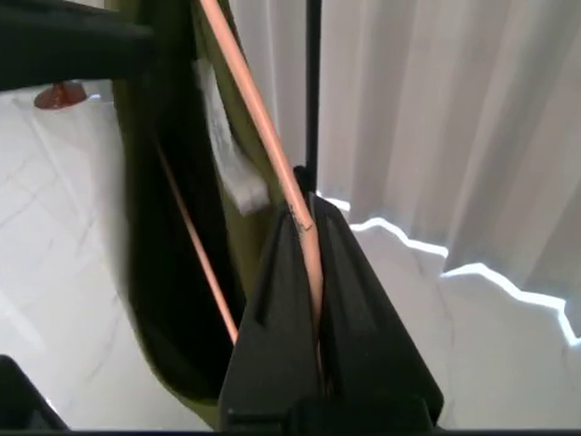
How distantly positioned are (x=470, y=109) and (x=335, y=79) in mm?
448

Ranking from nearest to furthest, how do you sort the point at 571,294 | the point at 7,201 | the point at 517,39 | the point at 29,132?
the point at 517,39, the point at 571,294, the point at 7,201, the point at 29,132

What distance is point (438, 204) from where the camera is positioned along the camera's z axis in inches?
54.83

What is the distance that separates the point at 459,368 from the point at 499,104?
76.8 cm

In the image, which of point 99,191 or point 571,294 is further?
point 99,191

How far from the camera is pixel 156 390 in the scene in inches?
45.33

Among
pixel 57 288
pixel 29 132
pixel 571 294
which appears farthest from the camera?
pixel 29 132

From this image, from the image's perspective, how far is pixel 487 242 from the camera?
1363 mm

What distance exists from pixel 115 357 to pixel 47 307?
1.274ft

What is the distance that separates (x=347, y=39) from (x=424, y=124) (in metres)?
0.36

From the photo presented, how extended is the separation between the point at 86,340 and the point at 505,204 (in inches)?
56.69

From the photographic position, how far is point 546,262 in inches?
49.20

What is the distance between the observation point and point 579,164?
1033mm

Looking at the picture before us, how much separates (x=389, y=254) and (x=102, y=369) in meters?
1.08

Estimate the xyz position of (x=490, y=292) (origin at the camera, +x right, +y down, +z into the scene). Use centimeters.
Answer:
(69.0, 25.8, 137.9)

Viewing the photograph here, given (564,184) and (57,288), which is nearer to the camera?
(564,184)

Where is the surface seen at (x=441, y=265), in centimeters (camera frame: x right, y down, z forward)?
(55.4, 17.7, 147.1)

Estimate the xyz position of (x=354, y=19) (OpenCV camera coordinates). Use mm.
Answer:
(188, -593, 1175)

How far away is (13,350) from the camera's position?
49.83 inches

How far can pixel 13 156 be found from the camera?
2.17 meters

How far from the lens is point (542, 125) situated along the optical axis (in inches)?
41.13

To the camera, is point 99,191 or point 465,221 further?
point 99,191

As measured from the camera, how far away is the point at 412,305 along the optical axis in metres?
1.36
